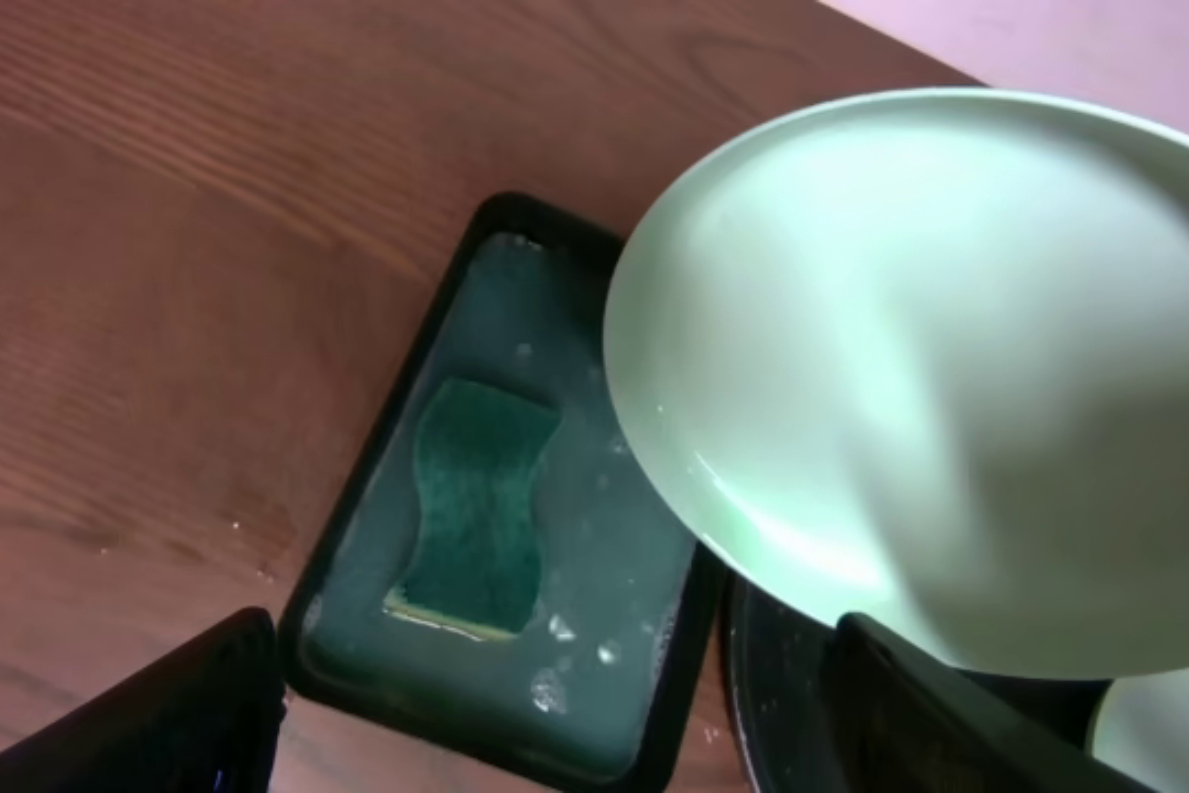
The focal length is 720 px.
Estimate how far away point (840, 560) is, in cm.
23.9
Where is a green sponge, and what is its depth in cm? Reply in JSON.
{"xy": [467, 587], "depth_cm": 34.3}
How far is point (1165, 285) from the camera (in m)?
0.149
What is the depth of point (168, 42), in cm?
41.3
